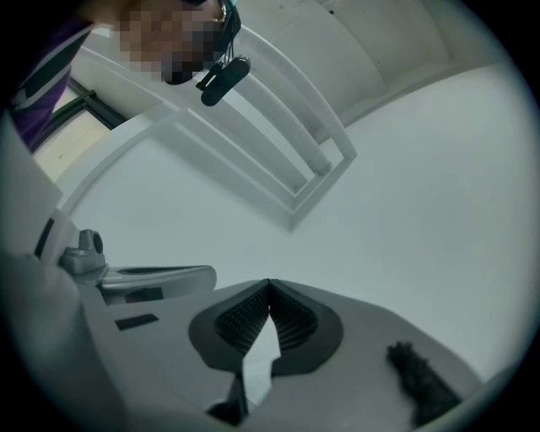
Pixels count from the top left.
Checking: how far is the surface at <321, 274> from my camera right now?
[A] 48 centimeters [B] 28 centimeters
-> A
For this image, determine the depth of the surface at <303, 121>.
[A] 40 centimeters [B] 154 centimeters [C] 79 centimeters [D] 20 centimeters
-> B
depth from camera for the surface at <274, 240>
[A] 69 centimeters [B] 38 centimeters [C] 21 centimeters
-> A
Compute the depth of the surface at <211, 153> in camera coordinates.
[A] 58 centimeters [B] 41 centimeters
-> A
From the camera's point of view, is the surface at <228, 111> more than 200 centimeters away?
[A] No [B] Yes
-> A
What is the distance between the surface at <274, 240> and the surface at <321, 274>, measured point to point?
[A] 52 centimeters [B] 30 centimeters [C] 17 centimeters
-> B
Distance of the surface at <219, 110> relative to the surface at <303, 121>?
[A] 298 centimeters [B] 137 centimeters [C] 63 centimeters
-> B
